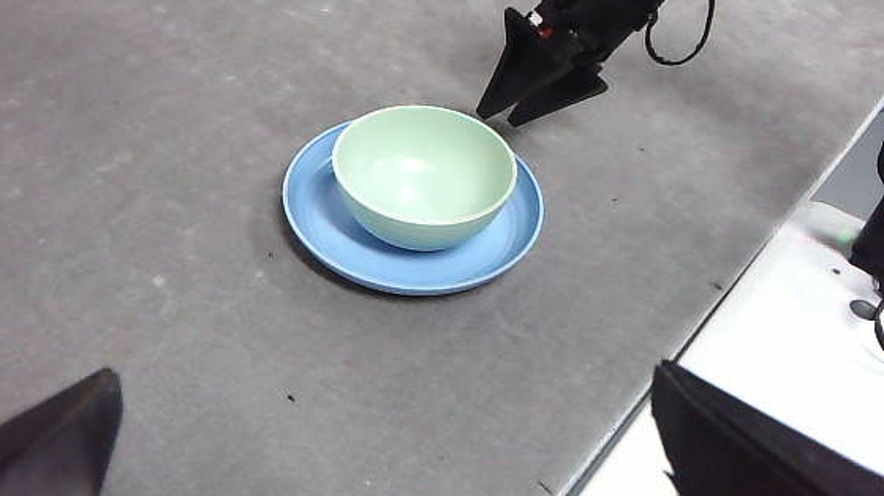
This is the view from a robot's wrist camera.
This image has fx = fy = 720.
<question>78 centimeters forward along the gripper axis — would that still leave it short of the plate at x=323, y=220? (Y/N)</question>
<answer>N</answer>
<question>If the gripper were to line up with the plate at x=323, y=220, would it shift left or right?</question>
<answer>left</answer>
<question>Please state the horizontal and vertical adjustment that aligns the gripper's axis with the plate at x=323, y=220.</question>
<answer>left by 5.2 centimeters, down by 12.4 centimeters</answer>
